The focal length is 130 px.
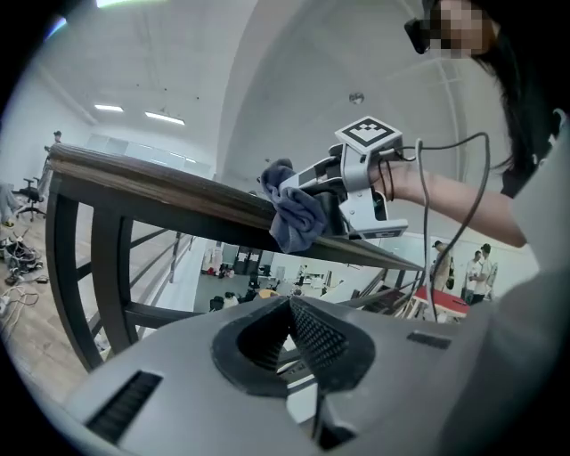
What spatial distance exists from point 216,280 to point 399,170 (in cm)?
835.5

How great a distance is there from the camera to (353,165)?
0.464 ft

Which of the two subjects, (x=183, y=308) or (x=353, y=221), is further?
(x=183, y=308)

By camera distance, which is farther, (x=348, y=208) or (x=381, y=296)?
(x=381, y=296)

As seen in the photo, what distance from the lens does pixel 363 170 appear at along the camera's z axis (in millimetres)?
135

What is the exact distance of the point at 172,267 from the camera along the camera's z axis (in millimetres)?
1154

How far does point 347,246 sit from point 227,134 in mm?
2429

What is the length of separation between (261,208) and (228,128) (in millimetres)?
2238

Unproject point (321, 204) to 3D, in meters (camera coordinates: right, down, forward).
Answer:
(0.051, -0.037, 0.197)

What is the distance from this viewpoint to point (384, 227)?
131 mm

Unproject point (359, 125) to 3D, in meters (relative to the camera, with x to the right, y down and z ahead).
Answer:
(0.101, -0.147, 0.149)

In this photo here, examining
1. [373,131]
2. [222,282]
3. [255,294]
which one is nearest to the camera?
[373,131]

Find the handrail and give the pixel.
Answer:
(160, 187)

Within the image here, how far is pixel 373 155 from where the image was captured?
0.453ft

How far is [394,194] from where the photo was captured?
0.486ft

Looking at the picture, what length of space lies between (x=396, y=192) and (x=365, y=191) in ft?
0.17

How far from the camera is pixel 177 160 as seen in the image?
11.686 ft

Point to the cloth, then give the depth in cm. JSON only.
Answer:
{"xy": [298, 214], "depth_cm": 19.4}

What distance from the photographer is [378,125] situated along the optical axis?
136mm
